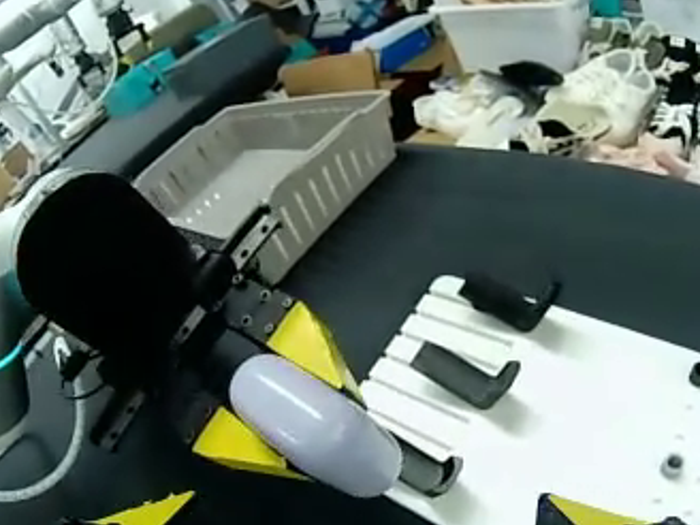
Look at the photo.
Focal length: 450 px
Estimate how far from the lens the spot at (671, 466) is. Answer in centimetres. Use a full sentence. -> Measured from the camera, the spot at (671, 466) is 17.0 centimetres away.
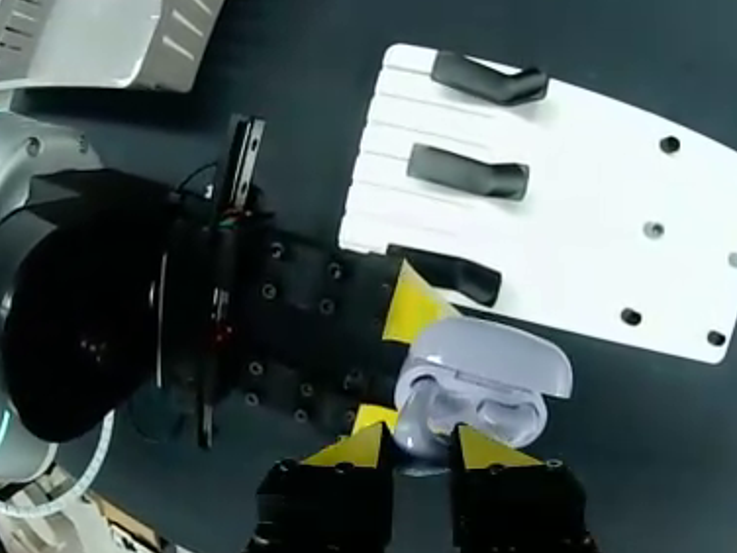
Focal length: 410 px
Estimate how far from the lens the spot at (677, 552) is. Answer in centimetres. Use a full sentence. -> Measured from the camera, the spot at (677, 552) is 25.5 centimetres away.
